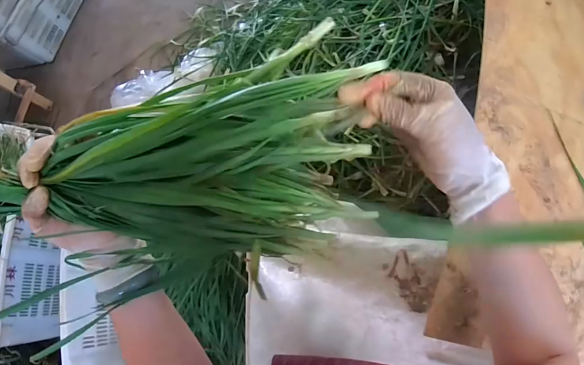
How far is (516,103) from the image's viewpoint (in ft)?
1.244

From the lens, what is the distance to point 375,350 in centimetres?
32.0

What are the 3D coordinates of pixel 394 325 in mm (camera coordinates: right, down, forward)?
(115, 162, 368)

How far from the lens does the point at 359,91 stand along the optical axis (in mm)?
246

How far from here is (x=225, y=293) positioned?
2.317 ft

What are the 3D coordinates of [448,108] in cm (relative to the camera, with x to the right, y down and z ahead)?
(11.4, -5.4, 23.8)

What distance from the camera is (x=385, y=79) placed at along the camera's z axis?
25.0 cm

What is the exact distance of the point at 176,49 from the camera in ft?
3.769

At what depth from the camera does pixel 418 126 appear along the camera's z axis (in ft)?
0.792

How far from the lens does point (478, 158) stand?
237 mm

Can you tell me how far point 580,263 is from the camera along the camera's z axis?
30.8 cm
